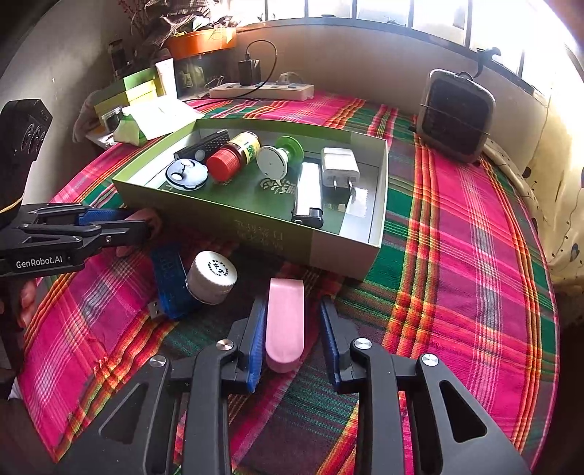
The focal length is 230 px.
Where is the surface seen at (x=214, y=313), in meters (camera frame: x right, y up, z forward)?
(-0.046, -0.041, 0.126)

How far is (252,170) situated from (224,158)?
3.8 centimetres

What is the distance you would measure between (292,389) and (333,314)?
0.046 m

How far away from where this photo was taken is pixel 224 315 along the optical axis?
0.412 ft

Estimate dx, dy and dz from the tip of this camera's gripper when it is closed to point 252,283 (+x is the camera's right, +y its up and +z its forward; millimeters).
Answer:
(-26, 12, 10)

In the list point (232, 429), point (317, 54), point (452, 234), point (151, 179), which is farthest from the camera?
point (317, 54)

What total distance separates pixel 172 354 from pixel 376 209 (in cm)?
18.1

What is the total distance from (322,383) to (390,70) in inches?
23.33

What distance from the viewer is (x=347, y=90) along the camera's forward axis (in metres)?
0.461

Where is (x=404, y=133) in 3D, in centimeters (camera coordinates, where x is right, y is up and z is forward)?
(18.9, 18.5, 30.5)

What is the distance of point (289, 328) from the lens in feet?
0.323

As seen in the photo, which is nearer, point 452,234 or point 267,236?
point 267,236

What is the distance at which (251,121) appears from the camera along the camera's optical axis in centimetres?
23.2

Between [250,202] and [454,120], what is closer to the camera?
[250,202]

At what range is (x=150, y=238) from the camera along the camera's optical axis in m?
0.164

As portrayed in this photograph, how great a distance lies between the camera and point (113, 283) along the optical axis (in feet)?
0.446

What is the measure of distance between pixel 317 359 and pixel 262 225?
82 millimetres

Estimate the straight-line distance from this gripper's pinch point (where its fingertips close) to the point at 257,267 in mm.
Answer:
36

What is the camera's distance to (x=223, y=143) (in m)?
0.229

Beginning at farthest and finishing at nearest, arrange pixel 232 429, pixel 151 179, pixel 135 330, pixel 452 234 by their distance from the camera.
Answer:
pixel 151 179, pixel 452 234, pixel 135 330, pixel 232 429

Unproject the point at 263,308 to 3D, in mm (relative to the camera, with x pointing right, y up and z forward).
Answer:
(-13, -31, 105)

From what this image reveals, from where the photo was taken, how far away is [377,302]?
0.129 m

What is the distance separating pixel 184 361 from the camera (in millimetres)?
69

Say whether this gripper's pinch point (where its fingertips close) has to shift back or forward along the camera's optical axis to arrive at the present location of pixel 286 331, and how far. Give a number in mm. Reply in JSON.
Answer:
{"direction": "back", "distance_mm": 31}

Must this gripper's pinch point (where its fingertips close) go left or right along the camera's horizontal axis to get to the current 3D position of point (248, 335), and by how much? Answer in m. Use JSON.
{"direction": "left", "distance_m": 0.018}

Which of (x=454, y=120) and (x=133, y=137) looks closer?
(x=454, y=120)

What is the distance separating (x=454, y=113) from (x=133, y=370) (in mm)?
447
